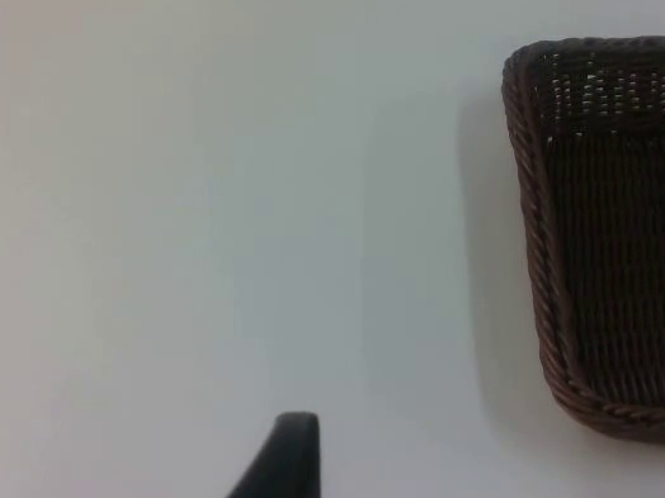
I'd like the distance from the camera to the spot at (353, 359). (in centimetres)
45.5 cm.

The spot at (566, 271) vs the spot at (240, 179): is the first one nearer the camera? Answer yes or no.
Yes.

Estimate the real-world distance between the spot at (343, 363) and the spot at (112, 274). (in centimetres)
16.2 cm.

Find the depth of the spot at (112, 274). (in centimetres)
50.0 cm.

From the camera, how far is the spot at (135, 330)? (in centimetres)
47.3 cm.

